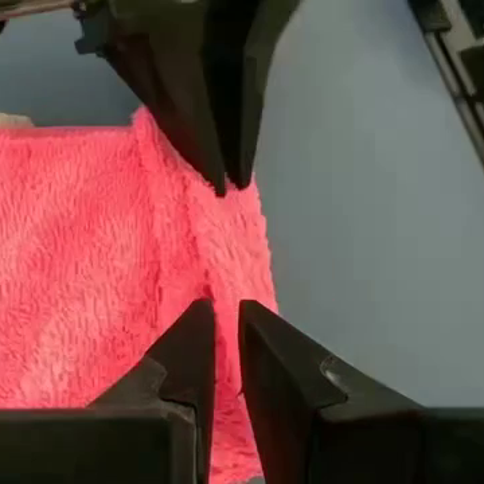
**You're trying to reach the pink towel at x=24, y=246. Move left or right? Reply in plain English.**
That's left.

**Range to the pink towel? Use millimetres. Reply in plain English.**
Its depth is about 170 mm.

